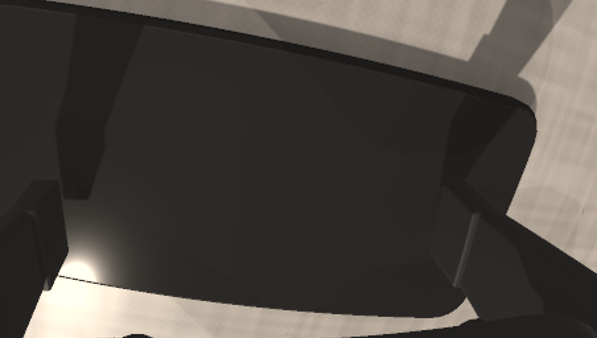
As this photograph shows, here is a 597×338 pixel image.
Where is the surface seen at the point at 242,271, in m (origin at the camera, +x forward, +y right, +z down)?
(0.134, -0.015, 0.029)

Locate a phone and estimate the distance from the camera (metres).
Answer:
[230, 157], 0.119 metres

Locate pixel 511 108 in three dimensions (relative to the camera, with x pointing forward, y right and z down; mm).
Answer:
(129, 62, -16)

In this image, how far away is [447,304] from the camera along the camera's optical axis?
155 mm

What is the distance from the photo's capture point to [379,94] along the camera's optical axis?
119 millimetres

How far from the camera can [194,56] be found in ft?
0.350

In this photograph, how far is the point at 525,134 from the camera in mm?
133

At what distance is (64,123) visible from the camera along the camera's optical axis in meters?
0.107

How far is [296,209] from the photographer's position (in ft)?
0.421

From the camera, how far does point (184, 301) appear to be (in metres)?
0.145

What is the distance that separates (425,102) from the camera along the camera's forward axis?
0.123 metres

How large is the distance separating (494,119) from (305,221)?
0.198 ft
